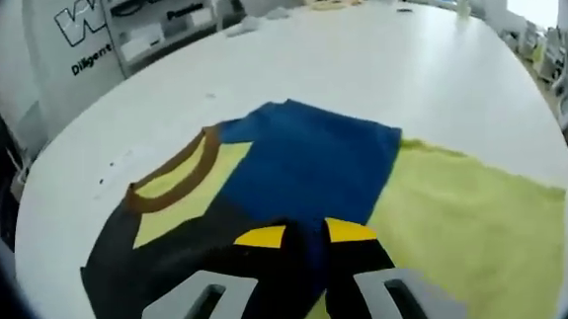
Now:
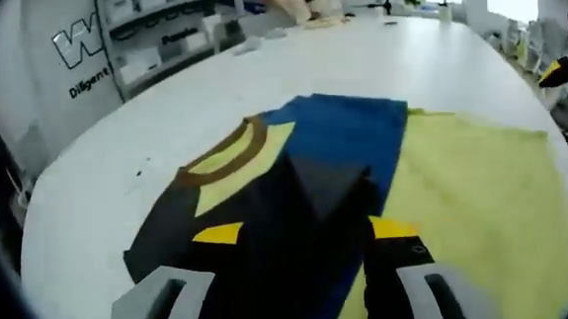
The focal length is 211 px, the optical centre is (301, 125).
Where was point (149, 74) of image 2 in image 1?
[150, 50]
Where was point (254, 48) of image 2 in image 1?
[252, 29]
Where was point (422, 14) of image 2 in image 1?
[439, 3]
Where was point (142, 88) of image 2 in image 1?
[142, 66]
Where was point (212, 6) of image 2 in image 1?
out of view
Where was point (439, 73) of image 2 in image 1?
[452, 81]
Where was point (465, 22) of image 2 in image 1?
[484, 18]
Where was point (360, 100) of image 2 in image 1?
[340, 118]
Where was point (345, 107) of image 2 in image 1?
[319, 126]
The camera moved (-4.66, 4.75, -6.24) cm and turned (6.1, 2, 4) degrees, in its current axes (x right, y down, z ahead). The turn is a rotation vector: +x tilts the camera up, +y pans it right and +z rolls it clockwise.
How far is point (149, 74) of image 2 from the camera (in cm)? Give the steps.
Same point in image 1: (150, 50)
Lens distortion: too large to triangulate
Depth by eye ≈ 143.8 cm
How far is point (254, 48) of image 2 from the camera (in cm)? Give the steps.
Same point in image 1: (252, 29)
Lens distortion: too large to triangulate
Depth by eye ≈ 80.3 cm
